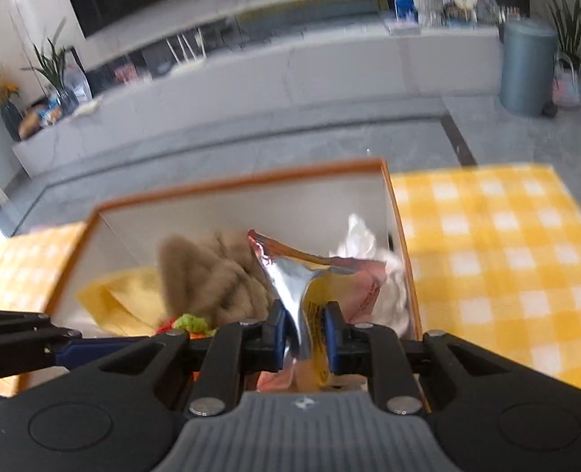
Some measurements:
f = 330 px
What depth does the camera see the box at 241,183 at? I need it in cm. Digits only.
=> 27.6
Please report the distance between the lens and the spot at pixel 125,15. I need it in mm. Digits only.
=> 1318
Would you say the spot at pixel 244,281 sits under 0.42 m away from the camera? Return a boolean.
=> true
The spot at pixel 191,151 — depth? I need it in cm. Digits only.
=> 147.6
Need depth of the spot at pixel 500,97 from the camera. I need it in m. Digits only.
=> 1.207
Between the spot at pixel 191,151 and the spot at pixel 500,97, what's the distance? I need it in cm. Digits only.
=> 145.0
